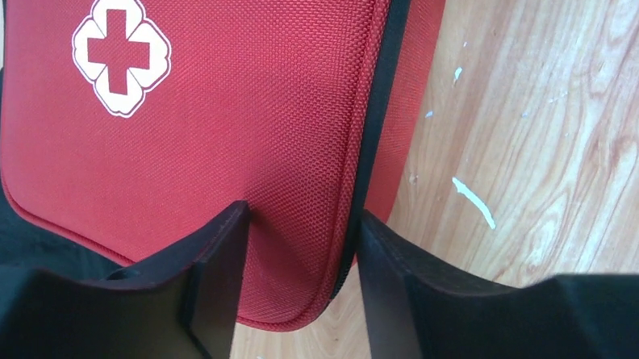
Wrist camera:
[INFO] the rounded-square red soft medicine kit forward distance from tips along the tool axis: 1.4 in
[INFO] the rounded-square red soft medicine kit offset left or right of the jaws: 1.5 in left
